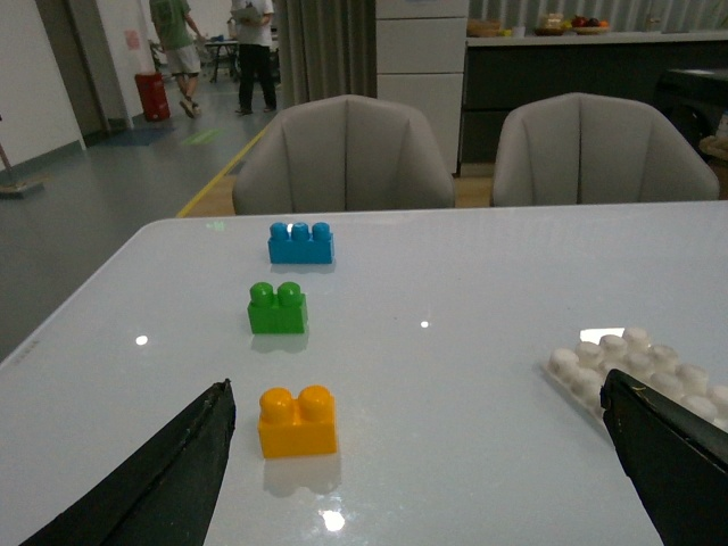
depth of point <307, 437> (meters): 0.380
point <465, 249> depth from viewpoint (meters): 0.746
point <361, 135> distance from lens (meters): 1.026
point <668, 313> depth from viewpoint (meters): 0.566
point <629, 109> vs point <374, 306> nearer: point <374, 306>
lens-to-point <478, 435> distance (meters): 0.409
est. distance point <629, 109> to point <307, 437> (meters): 1.045
